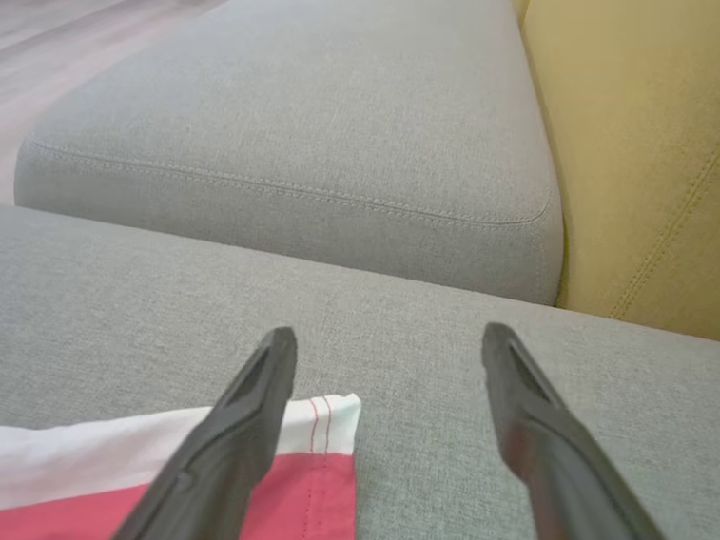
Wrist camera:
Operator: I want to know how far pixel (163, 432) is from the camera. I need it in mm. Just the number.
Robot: 157
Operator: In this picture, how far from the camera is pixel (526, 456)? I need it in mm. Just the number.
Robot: 78
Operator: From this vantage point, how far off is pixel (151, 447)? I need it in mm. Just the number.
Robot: 156
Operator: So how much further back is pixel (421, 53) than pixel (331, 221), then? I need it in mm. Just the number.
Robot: 221
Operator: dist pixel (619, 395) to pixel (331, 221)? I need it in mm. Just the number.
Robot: 278
